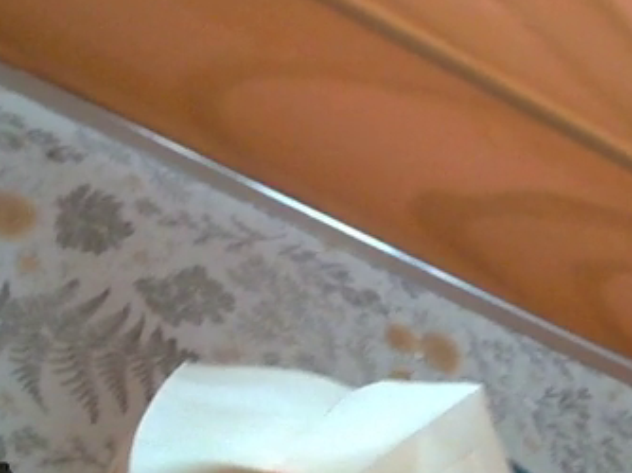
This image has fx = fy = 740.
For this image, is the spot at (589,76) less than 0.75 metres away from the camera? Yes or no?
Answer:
yes
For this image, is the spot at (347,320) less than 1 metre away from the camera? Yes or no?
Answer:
yes
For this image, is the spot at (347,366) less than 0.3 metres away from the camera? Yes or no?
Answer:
no
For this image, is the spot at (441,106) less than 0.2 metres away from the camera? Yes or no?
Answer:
no
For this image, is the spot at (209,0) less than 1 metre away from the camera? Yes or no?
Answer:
yes
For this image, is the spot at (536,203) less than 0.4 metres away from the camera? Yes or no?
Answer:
no
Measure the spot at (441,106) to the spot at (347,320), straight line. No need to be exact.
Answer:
~0.19 metres
